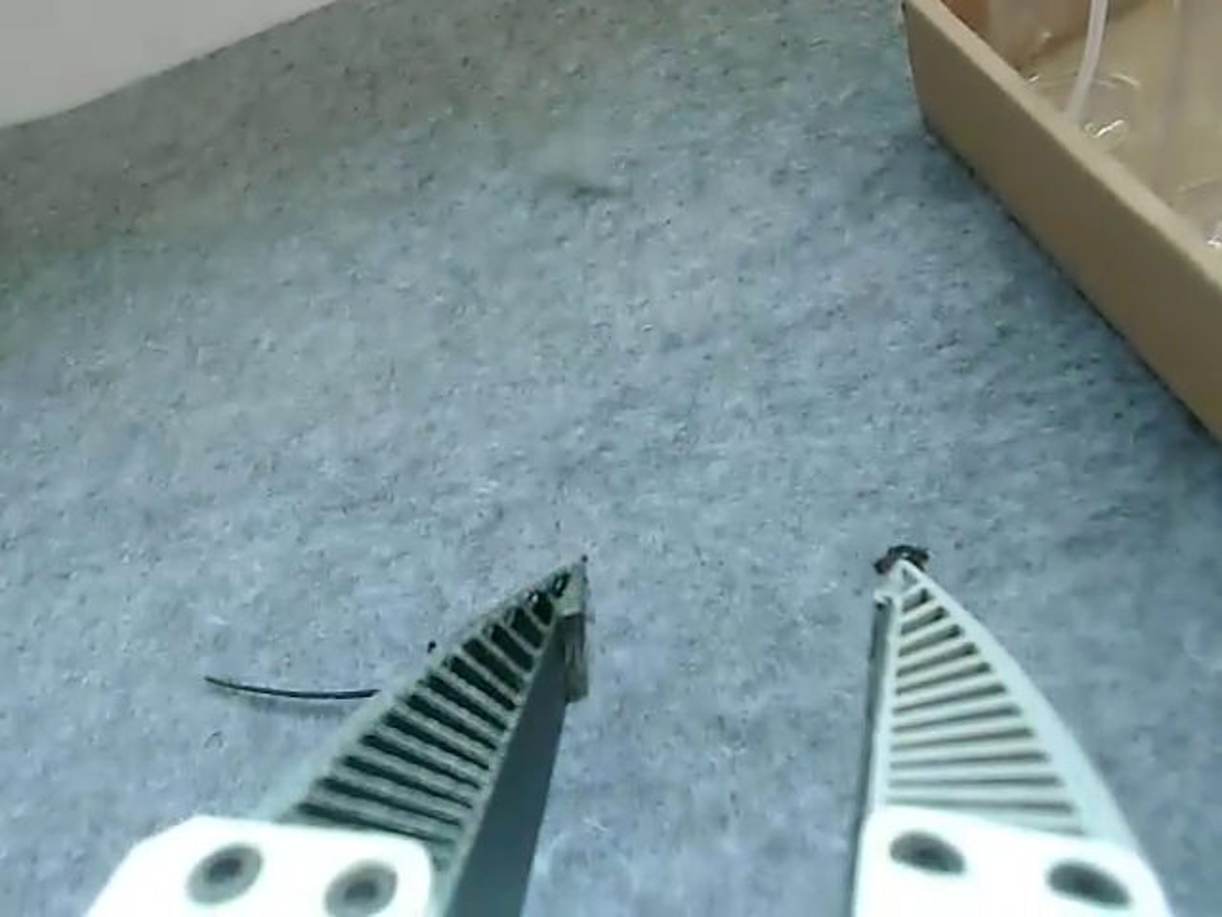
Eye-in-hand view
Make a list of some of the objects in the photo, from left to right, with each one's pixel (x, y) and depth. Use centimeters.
1. white tube: [1093, 46], 24.1 cm
2. clear plastic cup: [1112, 98], 23.2 cm
3. brown cardboard box: [1138, 262], 17.1 cm
4. clear plastic cup: [1188, 174], 21.3 cm

